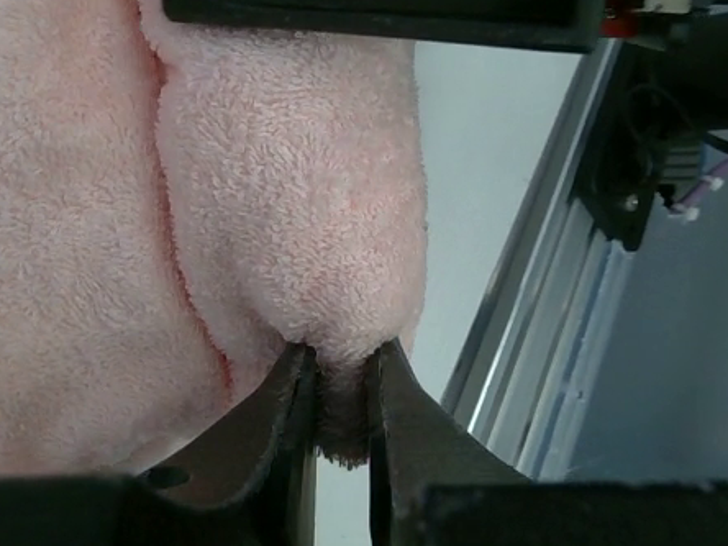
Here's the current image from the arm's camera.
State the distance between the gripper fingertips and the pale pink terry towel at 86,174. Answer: About 0.070 m straight-line.
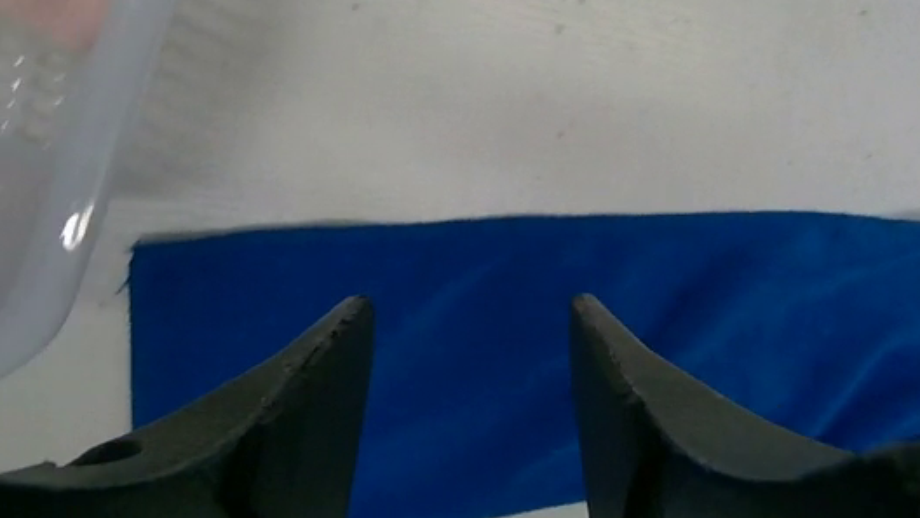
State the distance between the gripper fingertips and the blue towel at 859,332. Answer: About 0.287 m straight-line.
